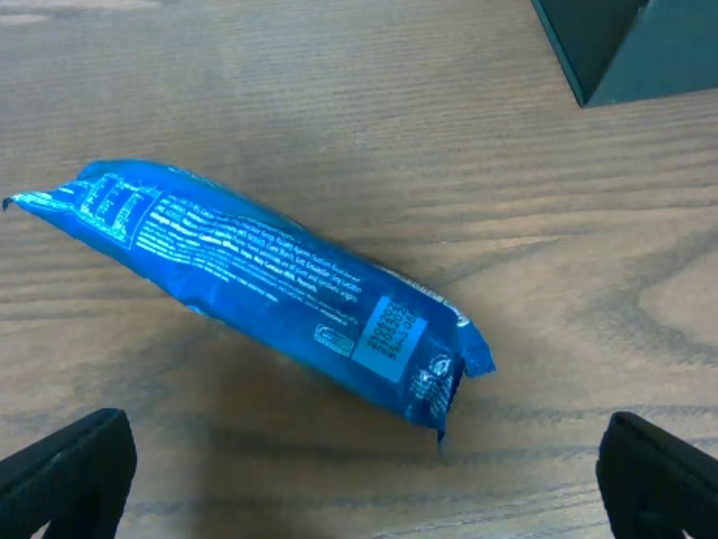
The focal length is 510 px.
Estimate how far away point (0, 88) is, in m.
0.26
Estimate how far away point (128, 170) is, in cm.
19.0
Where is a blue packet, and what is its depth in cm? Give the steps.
Position in the image: (249, 296)
Endpoints: (78, 175), (460, 381)
Size in the image = sqrt((460 - 78)^2 + (381 - 175)^2) = 434 px
True size: about 15.7 cm
Distance = focal length * true size / size in the image = 510 * 15.7 / 434 = 18.4 cm
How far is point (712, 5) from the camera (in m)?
0.19
